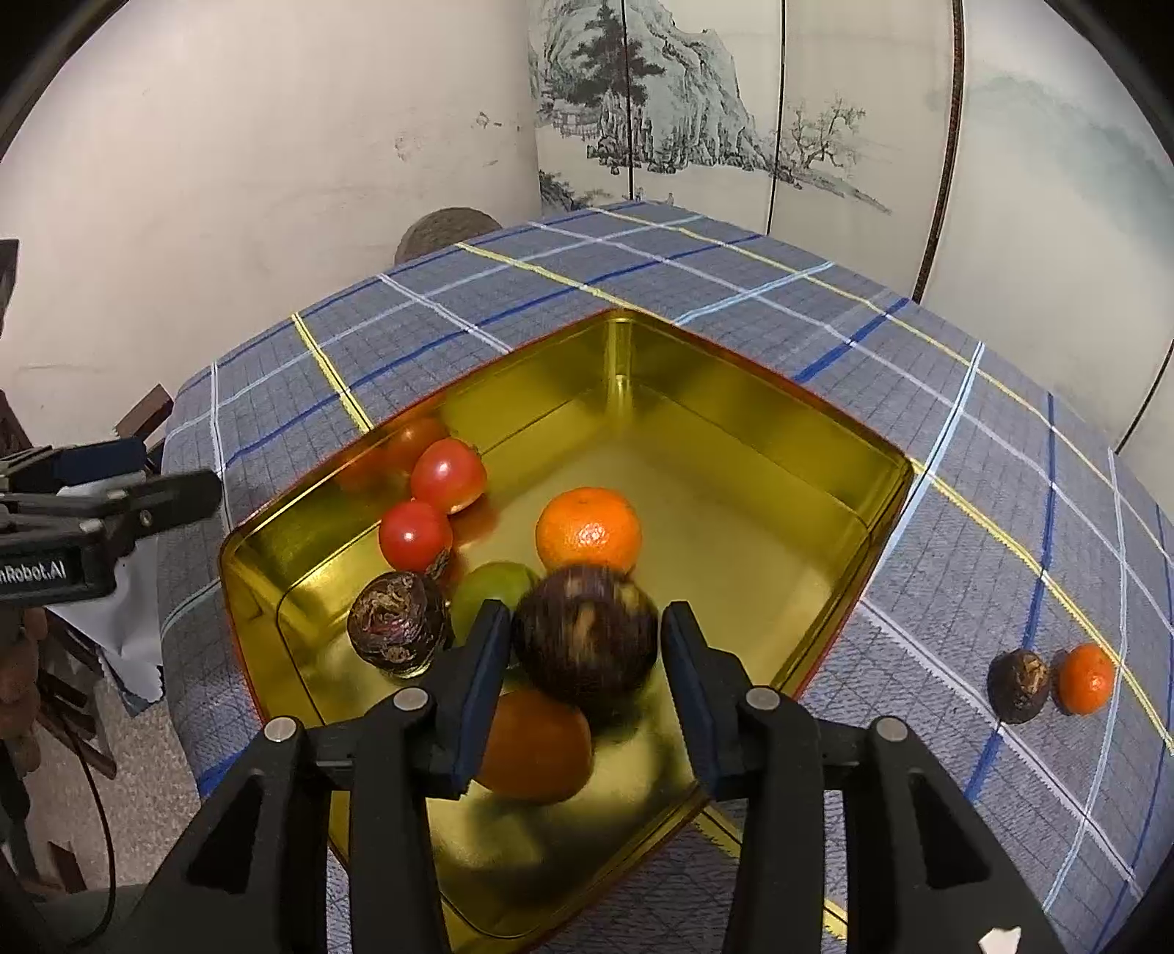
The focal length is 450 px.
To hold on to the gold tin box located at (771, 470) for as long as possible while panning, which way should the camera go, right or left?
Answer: right
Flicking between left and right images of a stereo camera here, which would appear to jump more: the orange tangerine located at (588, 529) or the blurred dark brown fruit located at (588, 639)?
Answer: the blurred dark brown fruit
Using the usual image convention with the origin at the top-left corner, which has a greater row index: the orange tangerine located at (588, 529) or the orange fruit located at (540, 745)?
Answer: the orange fruit
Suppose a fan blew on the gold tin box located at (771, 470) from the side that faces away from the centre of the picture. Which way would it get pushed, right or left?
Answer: left
